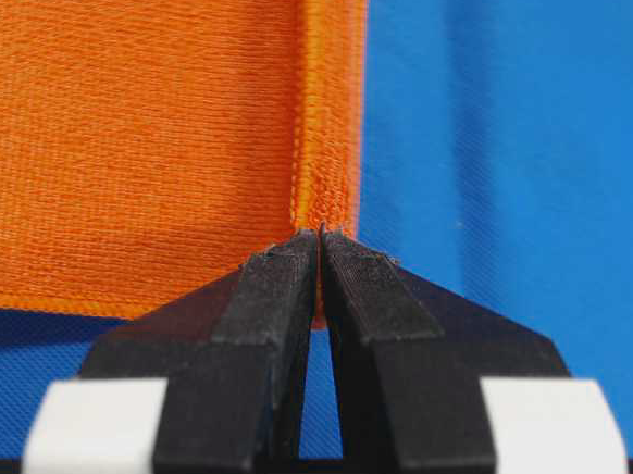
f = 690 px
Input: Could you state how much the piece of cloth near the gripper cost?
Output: The price of the cloth cannot be determined from a photograph.
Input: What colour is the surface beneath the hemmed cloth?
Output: The surface beneath the cloth is blue.
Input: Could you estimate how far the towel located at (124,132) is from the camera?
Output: The depth of the towel located at (124,132) is 193 mm.
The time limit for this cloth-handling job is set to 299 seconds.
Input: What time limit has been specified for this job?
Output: 299 seconds.
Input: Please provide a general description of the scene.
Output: A gripper with two fingers extends from the bottom of the view, with its tips close together over the corner of a hemmed piece of fabric. The fabric lies on a contrasting surface that has a few soft folds or shadows.
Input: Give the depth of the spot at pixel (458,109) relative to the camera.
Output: Looking through the camera, the spot at pixel (458,109) is about 221 mm away.
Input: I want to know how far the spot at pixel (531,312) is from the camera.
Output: The scene depth at the spot at pixel (531,312) is 210 mm.
